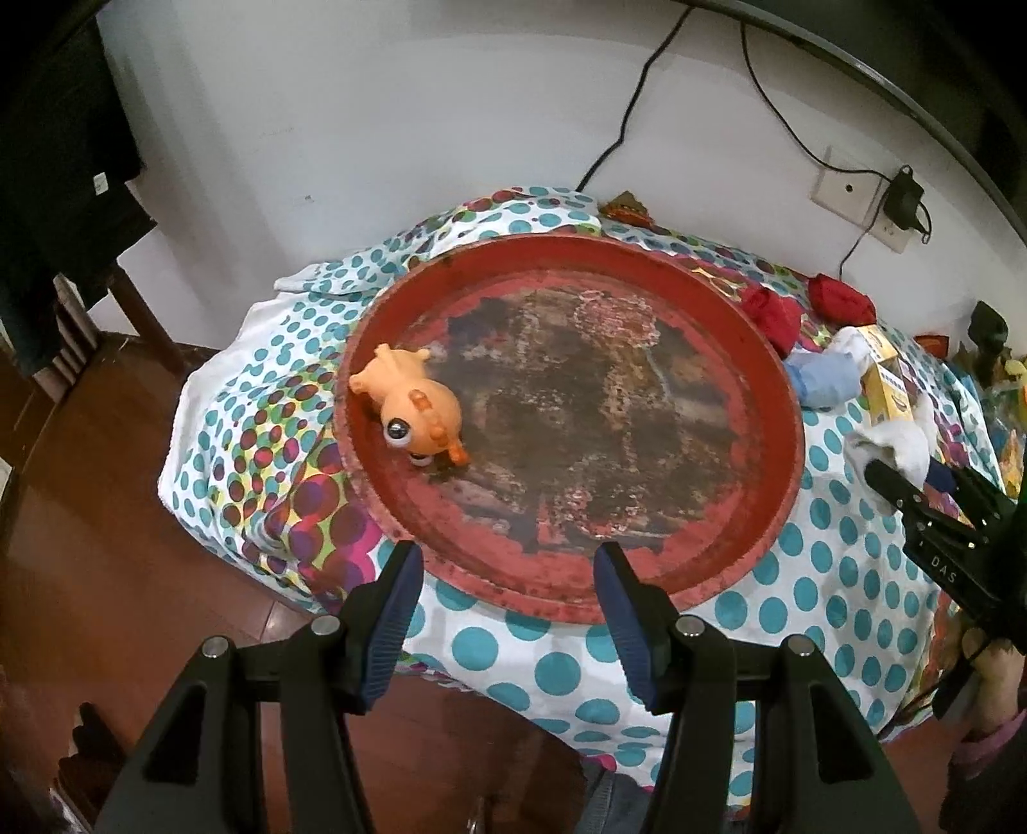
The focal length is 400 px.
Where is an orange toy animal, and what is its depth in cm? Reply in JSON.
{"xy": [418, 412], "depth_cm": 20.3}
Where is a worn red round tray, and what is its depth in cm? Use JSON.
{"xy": [629, 409], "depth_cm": 26.7}
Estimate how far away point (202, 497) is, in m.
0.355
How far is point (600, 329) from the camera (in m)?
0.309
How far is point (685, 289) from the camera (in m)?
0.310
